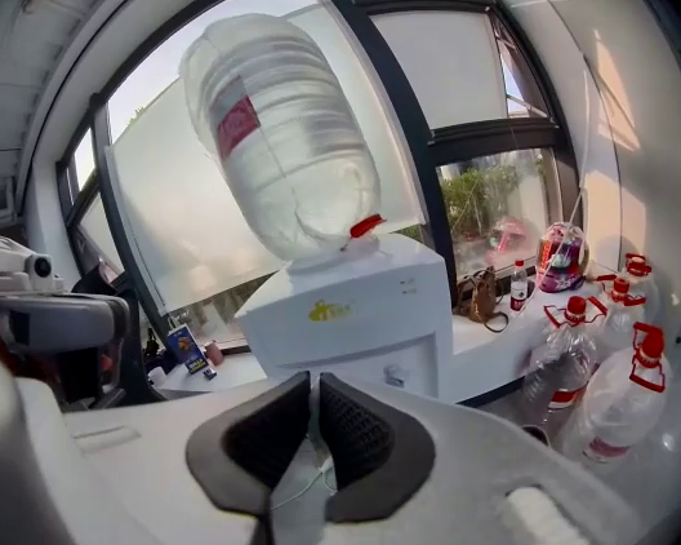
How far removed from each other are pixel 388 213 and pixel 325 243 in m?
0.617

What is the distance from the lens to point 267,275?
932 millimetres

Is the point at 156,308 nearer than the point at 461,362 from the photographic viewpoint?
No

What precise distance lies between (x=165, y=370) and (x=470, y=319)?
5.830ft

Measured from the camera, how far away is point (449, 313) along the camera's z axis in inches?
9.21

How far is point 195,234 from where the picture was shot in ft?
2.798

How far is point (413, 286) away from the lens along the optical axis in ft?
0.734

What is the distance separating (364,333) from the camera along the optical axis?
9.55 inches

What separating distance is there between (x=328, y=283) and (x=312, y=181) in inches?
5.06

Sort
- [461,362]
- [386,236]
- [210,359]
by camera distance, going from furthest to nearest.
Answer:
[210,359] > [461,362] > [386,236]

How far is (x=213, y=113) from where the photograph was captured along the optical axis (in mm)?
213

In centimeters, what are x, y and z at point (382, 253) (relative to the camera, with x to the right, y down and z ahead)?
(5.8, -2.6, 26.9)

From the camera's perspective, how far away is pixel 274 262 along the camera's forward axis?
88.9cm

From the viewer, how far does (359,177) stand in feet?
0.830

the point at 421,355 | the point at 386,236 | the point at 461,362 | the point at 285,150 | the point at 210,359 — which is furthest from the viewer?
the point at 210,359

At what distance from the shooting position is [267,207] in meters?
0.250

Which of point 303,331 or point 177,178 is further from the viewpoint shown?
point 177,178

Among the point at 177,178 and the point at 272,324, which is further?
the point at 177,178

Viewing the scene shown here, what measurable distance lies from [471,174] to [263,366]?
1337 millimetres

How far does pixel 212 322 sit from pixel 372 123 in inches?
56.50

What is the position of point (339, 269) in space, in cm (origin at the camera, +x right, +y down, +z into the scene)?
(-0.1, -0.4, 26.3)

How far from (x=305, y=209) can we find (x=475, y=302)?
0.698 m

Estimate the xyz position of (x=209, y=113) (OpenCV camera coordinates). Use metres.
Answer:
(-0.197, -0.258, 0.219)
